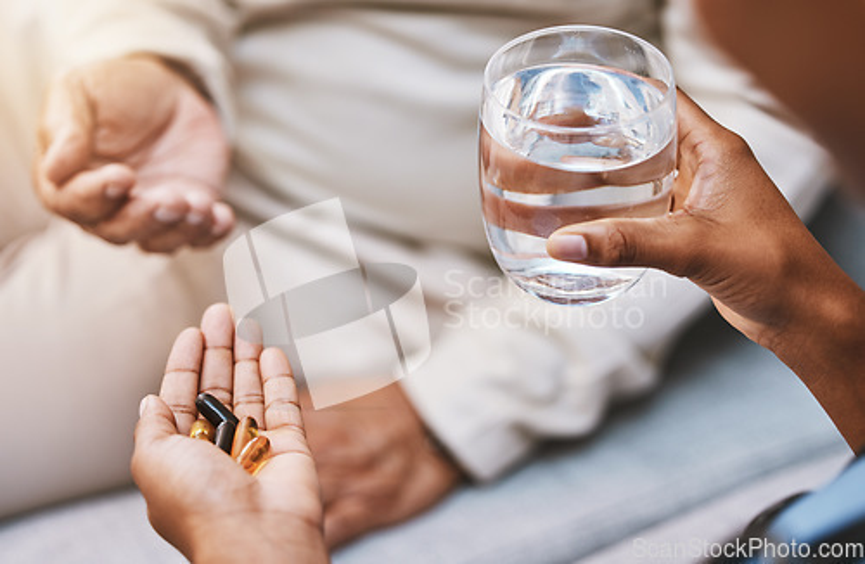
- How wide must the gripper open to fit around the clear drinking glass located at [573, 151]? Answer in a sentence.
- I'd estimate 6.8 centimeters.
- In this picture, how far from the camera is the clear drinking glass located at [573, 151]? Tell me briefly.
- About 45.3 centimeters.
